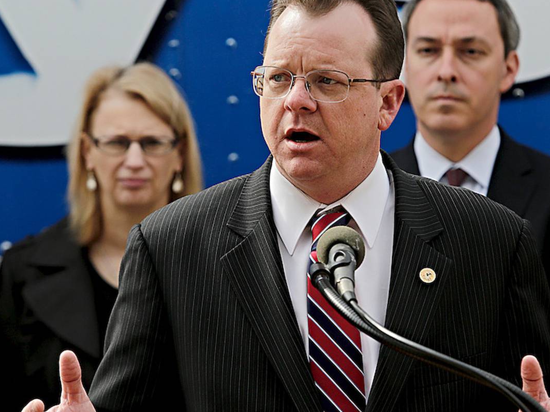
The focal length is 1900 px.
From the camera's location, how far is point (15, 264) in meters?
7.04

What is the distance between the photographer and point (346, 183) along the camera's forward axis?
391 centimetres

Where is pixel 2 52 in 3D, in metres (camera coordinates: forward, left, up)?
(6.91, 0.99, 0.56)

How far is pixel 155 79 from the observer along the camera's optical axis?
22.7 feet

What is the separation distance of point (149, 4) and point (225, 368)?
3346 millimetres

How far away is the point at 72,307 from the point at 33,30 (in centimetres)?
102

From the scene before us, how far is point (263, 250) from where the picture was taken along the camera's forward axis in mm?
3767

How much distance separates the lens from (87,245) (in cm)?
719

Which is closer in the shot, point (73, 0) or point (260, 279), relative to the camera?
point (260, 279)

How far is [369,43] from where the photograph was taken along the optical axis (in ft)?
12.6

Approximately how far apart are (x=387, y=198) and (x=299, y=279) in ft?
1.15

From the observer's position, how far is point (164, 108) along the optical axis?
22.9ft

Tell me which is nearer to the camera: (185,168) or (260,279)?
(260,279)

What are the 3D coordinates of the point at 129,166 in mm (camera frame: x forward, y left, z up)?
(7033, 541, 148)

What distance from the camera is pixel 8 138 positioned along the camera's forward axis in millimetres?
6980

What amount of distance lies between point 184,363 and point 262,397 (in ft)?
0.69

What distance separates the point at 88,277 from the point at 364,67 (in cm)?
342

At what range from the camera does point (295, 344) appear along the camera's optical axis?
359cm

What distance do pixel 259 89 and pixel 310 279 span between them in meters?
0.91

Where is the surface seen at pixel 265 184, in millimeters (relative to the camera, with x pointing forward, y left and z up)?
(3995, 20, 45)

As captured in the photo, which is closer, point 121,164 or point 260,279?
point 260,279
